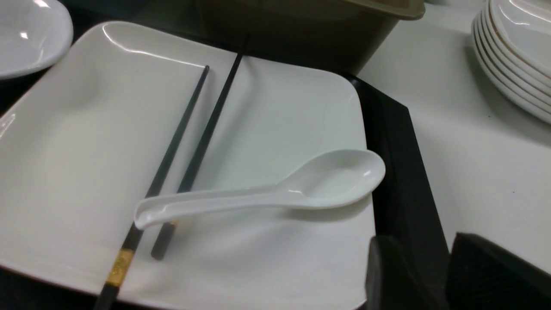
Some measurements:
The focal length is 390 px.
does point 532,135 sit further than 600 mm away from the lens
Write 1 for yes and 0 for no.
0
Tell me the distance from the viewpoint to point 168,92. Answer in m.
0.311 m, roughly.
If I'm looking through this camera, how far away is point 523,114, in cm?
Around 45.6 cm.
